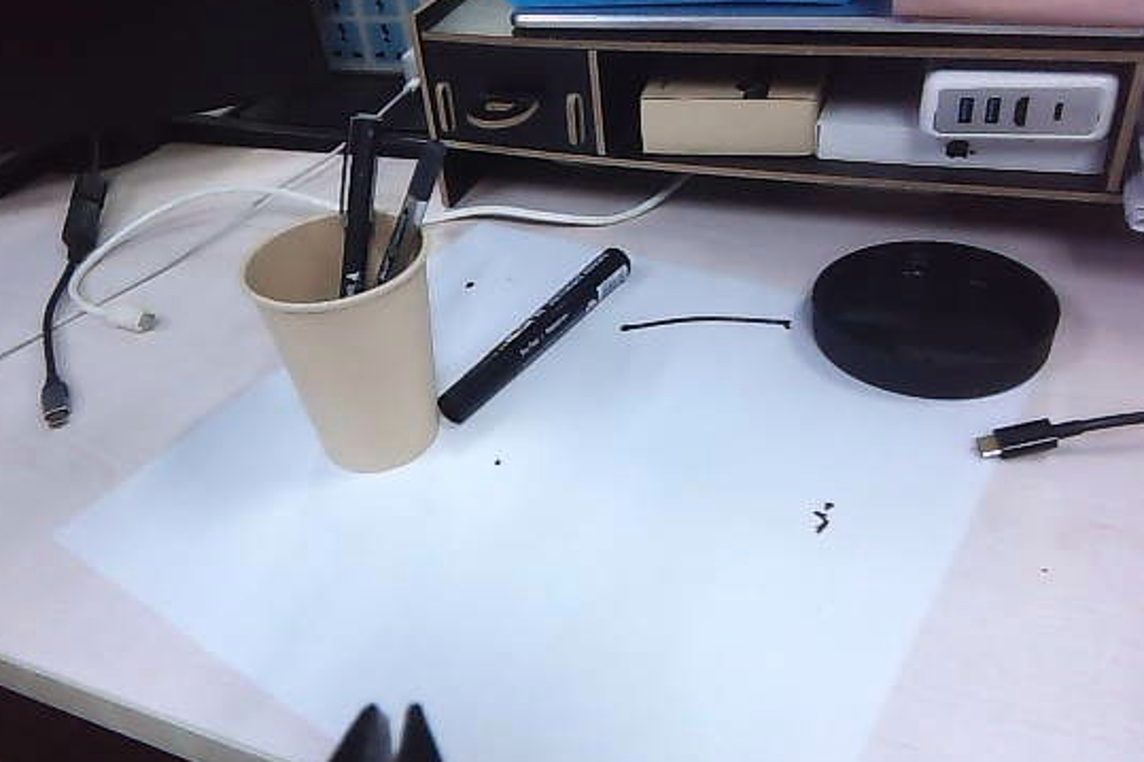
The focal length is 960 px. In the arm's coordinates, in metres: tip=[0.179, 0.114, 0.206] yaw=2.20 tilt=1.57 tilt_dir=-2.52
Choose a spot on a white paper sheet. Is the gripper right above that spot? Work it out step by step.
White paper sheet: pixel (605, 559)
Where the gripper would land: below the picture
Offset right in the picture ~ 0.025 m
Offset up in the picture ~ 0.199 m
Picture right, in the arm's axes = (cos(yaw), sin(yaw)) = (cos(2.20), sin(2.20)) = (-0.589, 0.808)
Picture up, in the arm's axes = (-sin(yaw), cos(yaw)) = (-0.808, -0.589)
Move = offset right * picture right + offset up * picture up = 0.025 * (-0.589, 0.808) + 0.199 * (-0.808, -0.589) = (-0.176, -0.097) m
New position = tip + move = (0.179, 0.114) + (-0.176, -0.097) = (0.003, 0.017) m
Length of the move = sqrt((-0.176)**2 + (-0.097)**2) = 0.201 m
Lined up (within 0.02 m)? 0.201 >= 0.02, so no
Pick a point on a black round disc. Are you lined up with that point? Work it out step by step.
Black round disc: pixel (932, 315)
Where the gripper would land: below the picture
Offset right in the picture ~ 0.183 m
Offset up in the picture ~ 0.321 m
Picture right, in the arm's axes = (cos(yaw), sin(yaw)) = (cos(2.20), sin(2.20)) = (-0.589, 0.808)
Picture up, in the arm's axes = (-sin(yaw), cos(yaw)) = (-0.808, -0.589)
Move = offset right * picture right + offset up * picture up = 0.183 * (-0.589, 0.808) + 0.321 * (-0.808, -0.589) = (-0.367, -0.041) m
New position = tip + move = (0.179, 0.114) + (-0.367, -0.041) = (-0.188, 0.073) m
Length of the move = sqrt((-0.367)**2 + (-0.041)**2) = 0.369 m
Lined up (within 0.02 m)? 0.369 >= 0.02, so no
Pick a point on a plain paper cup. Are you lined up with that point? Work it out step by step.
Plain paper cup: pixel (353, 359)
Where the gripper would land: below the picture
Offset right in the picture ~ -0.063 m
Offset up in the picture ~ 0.249 m
Picture right, in the arm's axes = (cos(yaw), sin(yaw)) = (cos(2.20), sin(2.20)) = (-0.589, 0.808)
Picture up, in the arm's axes = (-sin(yaw), cos(yaw)) = (-0.808, -0.589)
Move = offset right * picture right + offset up * picture up = -0.063 * (-0.589, 0.808) + 0.249 * (-0.808, -0.589) = (-0.164, -0.198) m
New position = tip + move = (0.179, 0.114) + (-0.164, -0.198) = (0.015, -0.084) m
Length of the move = sqrt((-0.164)**2 + (-0.198)**2) = 0.257 m
Lined up (within 0.02 m)? 0.257 >= 0.02, so no
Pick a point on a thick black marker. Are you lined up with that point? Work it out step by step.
Thick black marker: pixel (533, 336)
Where the gripper would land: below the picture
Offset right in the picture ~ 0.003 m
Offset up in the picture ~ 0.328 m
Picture right, in the arm's axes = (cos(yaw), sin(yaw)) = (cos(2.20), sin(2.20)) = (-0.589, 0.808)
Picture up, in the arm's axes = (-sin(yaw), cos(yaw)) = (-0.808, -0.589)
Move = offset right * picture right + offset up * picture up = 0.003 * (-0.589, 0.808) + 0.328 * (-0.808, -0.589) = (-0.267, -0.191) m
New position = tip + move = (0.179, 0.114) + (-0.267, -0.191) = (-0.088, -0.077) m
Length of the move = sqrt((-0.267)**2 + (-0.191)**2) = 0.328 m
Lined up (within 0.02 m)? 0.328 >= 0.02, so no
